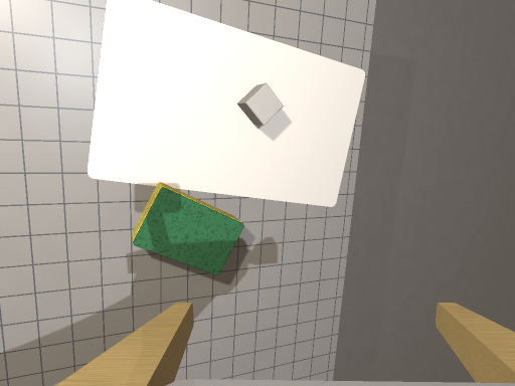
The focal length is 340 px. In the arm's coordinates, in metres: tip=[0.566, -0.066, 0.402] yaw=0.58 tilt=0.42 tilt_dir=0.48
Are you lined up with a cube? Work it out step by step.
Cube: at (261, 105)
Going straight down, the gripper lands at: (187, 185)
Offset right in the image ≈ 0.087 m
Offset up in the image ≈ 0.095 m
Image right, in the arm's axes = (cos(yaw), sin(yaw)) = (cos(0.58), sin(0.58)) = (0.836, 0.548)
Image up, in the arm's axes = (-sin(yaw), cos(yaw)) = (-0.548, 0.836)
Move = offset right × image right + offset up × image up = 0.087 × (0.836, 0.548) + 0.095 × (-0.548, 0.836) = (0.021, 0.127) m
New position = tip + move = (0.566, -0.066) + (0.021, 0.127) = (0.587, 0.061) m
Distance to move = √(0.021² + 0.127²) = 0.129 m
Lined up (within 0.02 m)? 0.129 ≥ 0.02, so no
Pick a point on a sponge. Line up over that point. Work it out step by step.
Sponge: at (186, 229)
Going straight down, the gripper lands at: (187, 185)
Offset right in the image ≈ -0.011 m
Offset up in the image ≈ -0.046 m
Image right, in the arm's axes = (cos(yaw), sin(yaw)) = (cos(0.58), sin(0.58)) = (0.836, 0.548)
Image up, in the arm's axes = (-sin(yaw), cos(yaw)) = (-0.548, 0.836)
Move = offset right × image right + offset up × image up = -0.011 × (0.836, 0.548) + (-0.046) × (-0.548, 0.836) = (0.016, -0.044) m
New position = tip + move = (0.566, -0.066) + (0.016, -0.044) = (0.582, -0.110) m
Distance to move = √(0.016² + (-0.044)²) = 0.047 m
Already lined up (within 0.02 m)? 0.047 ≥ 0.02, so no
